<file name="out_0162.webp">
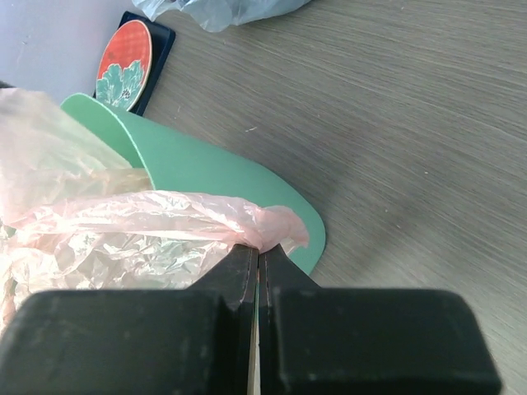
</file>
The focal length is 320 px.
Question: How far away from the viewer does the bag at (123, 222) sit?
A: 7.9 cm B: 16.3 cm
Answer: B

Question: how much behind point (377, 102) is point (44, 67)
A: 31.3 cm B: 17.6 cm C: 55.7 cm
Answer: A

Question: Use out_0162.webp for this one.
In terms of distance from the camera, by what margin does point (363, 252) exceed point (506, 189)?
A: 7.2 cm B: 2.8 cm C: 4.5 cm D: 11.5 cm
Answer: A

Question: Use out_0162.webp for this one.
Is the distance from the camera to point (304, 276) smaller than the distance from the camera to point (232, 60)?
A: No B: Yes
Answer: B

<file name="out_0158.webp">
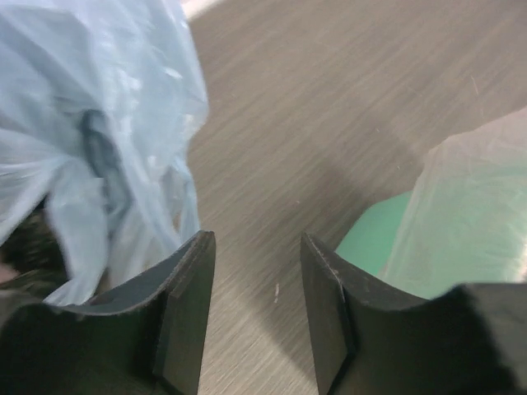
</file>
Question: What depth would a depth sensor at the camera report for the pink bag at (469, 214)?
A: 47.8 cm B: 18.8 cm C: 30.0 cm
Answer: B

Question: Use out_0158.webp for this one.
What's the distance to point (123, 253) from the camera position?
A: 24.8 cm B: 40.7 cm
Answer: A

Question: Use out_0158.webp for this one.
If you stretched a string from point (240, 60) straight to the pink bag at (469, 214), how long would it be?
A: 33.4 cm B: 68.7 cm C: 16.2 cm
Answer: A

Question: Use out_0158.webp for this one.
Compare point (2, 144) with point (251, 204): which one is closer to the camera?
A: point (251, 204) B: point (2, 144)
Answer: B

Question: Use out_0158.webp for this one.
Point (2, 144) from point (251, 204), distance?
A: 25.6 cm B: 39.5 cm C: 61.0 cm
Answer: A

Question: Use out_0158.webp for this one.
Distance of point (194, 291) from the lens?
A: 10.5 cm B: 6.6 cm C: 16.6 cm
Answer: A

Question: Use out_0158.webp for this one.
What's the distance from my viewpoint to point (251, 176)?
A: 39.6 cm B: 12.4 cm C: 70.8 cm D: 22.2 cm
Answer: A

